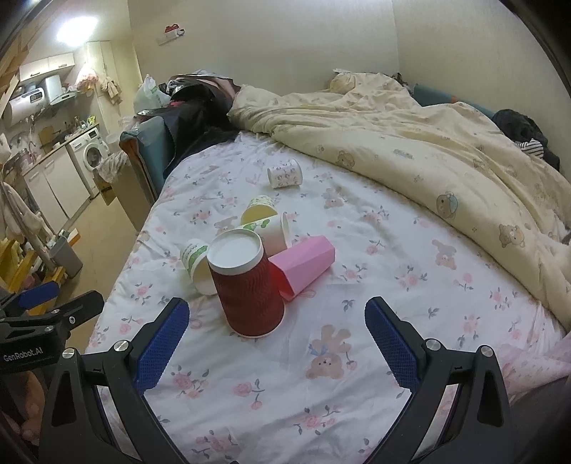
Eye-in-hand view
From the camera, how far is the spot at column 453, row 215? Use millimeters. 316
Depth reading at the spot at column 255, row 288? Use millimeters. 221
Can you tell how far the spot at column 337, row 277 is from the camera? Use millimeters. 319
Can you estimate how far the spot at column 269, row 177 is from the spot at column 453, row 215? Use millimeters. 424
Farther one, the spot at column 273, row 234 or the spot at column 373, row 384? spot at column 273, row 234
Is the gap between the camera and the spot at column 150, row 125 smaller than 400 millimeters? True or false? false
